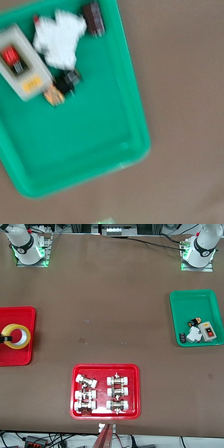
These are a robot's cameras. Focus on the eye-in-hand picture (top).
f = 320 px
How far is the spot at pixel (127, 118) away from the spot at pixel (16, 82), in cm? 22.5 centimetres
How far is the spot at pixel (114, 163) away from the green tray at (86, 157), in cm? 5.6 centimetres
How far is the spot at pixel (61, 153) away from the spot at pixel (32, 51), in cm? 21.7 centimetres
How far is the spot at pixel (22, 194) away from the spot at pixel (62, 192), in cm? 8.9 centimetres
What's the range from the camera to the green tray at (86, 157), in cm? 61.9 centimetres
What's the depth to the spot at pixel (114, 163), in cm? 61.6 centimetres
